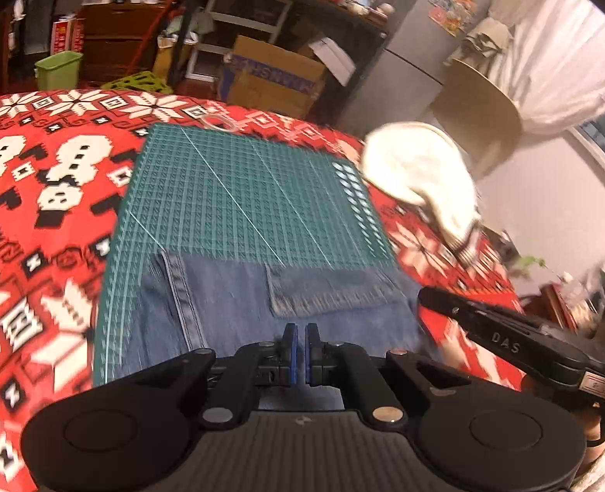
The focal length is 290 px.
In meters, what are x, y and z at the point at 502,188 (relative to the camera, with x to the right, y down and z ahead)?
(0.970, -0.299, 1.150)

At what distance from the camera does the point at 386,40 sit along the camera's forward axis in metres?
1.13

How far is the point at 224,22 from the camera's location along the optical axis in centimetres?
122.1

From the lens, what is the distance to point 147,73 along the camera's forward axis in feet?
3.78

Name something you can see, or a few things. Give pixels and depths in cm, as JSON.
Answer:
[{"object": "white garment", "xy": [420, 176], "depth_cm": 42.4}, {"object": "jeans", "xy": [234, 300], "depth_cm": 18.8}]

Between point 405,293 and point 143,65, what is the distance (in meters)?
1.64

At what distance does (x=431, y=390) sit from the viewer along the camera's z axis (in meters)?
0.06

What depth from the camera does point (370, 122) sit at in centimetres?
151.4

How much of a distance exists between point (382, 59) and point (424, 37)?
0.27 metres

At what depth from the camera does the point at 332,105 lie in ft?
4.92

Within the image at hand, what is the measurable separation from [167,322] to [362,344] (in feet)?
0.46

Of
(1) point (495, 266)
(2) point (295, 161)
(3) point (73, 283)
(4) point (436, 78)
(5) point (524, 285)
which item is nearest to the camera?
(3) point (73, 283)

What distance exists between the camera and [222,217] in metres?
0.27

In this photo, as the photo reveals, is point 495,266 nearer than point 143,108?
No

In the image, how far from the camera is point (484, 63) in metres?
1.04

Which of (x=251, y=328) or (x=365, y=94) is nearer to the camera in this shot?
(x=251, y=328)

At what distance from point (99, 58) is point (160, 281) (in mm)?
1651

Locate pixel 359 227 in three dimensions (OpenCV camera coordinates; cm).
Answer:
(6.7, -2.2, 34.0)
